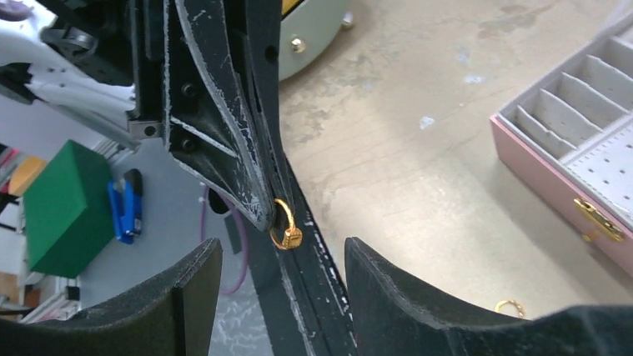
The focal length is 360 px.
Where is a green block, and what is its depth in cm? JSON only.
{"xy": [67, 200], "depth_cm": 67.7}
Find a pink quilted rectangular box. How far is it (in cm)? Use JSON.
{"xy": [563, 128], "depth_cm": 29.5}
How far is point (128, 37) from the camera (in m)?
0.260
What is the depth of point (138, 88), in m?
0.186
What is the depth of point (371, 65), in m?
0.511
